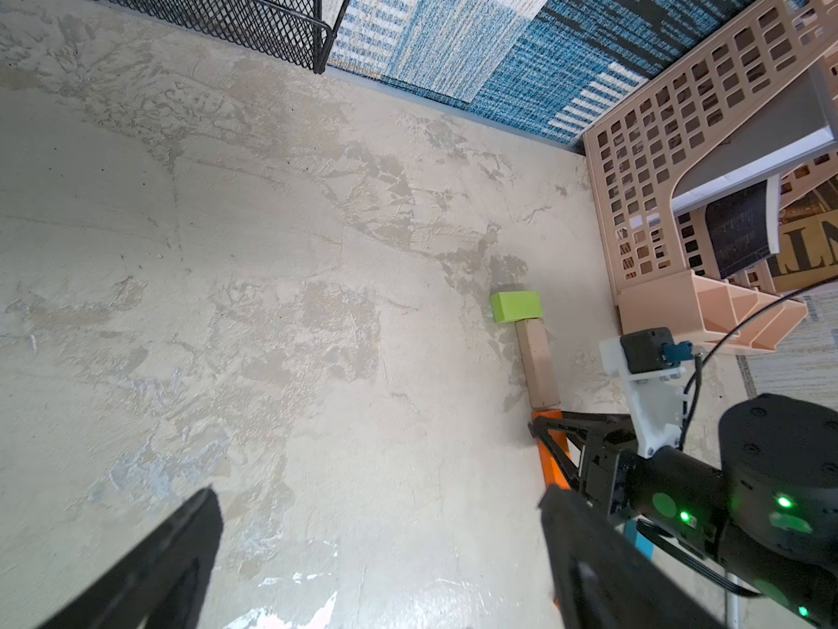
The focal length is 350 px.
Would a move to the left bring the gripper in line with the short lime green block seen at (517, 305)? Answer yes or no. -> no
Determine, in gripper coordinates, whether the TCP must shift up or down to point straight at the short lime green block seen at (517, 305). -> down
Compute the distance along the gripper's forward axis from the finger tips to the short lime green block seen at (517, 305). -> 28cm
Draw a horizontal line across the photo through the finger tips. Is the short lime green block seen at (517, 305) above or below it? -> above
